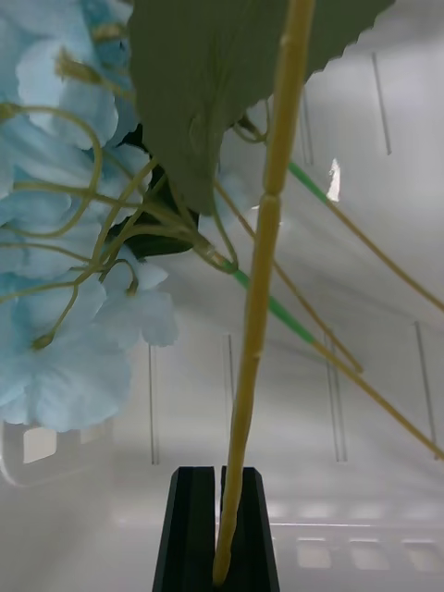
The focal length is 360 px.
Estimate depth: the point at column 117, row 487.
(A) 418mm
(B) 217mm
B

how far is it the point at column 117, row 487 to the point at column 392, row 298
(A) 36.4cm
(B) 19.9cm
B

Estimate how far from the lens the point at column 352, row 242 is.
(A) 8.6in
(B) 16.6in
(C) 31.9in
A

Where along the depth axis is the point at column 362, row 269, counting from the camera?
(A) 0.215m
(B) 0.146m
A

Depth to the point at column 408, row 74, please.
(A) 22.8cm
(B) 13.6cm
A

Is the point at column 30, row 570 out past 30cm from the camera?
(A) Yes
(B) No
B

